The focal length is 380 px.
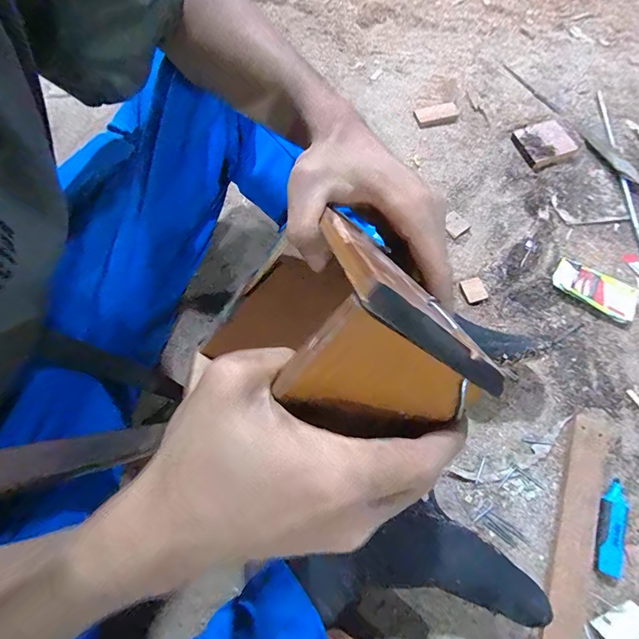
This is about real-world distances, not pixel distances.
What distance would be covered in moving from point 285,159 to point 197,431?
1.279 feet

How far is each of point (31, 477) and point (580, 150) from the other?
88.3cm

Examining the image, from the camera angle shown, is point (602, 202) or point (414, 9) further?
point (414, 9)

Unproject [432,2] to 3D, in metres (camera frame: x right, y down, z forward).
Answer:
(0.290, -0.816, 0.981)

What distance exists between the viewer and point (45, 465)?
296 mm

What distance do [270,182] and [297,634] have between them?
1.551ft

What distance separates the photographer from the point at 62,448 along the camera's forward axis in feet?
1.013

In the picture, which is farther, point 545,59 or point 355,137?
point 545,59

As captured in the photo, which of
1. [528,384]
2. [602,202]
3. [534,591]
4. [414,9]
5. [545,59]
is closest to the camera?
[534,591]

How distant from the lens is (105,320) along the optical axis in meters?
0.377

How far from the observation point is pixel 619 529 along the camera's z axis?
42.1 centimetres

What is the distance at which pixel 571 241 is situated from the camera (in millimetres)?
600

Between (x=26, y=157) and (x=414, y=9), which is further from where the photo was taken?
(x=414, y=9)

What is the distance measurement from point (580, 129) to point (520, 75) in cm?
20.4

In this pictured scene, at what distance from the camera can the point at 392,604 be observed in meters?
0.410

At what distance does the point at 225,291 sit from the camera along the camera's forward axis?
1.934ft

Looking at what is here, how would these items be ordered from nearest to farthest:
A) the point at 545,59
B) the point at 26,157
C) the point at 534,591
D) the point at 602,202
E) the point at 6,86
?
the point at 6,86, the point at 26,157, the point at 534,591, the point at 602,202, the point at 545,59

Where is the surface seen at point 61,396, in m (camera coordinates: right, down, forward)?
(-0.224, 0.067, 0.332)

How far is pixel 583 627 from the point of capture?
0.397m

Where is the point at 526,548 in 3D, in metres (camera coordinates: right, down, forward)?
(0.233, 0.258, 0.429)

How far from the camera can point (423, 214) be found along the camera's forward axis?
8.43 inches

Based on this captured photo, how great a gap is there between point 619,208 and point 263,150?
0.584 m

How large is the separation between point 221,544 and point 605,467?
0.493 meters
